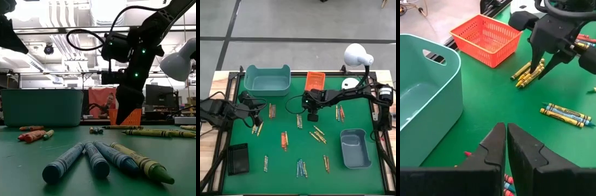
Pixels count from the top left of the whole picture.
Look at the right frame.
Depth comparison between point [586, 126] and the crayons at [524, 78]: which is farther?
The crayons at [524, 78]

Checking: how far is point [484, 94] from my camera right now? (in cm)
37.9 cm

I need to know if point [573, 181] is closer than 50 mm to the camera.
Yes

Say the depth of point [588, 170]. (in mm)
36 mm

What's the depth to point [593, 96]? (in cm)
36.3 cm

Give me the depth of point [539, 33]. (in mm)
271 mm

